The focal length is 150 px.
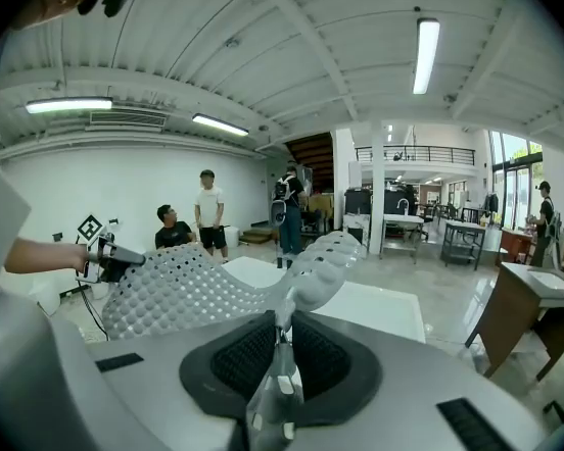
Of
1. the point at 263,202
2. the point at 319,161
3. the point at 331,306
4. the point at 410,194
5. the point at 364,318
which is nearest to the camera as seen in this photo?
the point at 364,318

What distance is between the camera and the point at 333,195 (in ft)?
11.553

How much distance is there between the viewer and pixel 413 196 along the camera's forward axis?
2543 mm

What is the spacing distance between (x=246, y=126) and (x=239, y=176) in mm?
1685

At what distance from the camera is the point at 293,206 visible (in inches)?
108.46

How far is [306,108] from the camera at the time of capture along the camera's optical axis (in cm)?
273.2

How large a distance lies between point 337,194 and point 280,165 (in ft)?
8.888

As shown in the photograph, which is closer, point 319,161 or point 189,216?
point 189,216

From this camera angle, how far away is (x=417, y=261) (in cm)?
229.2

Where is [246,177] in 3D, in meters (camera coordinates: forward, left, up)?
(4.863, 1.136, 1.579)

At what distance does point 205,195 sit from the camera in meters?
2.362

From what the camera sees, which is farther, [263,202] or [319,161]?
[263,202]

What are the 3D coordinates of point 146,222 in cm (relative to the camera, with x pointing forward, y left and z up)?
(266.4, 285.5, 10.3)

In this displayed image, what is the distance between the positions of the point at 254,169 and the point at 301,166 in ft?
6.475

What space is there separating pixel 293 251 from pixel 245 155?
11.179 ft

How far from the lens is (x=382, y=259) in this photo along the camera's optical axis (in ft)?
8.498

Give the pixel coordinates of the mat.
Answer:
(189, 285)

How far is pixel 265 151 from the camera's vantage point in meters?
4.623
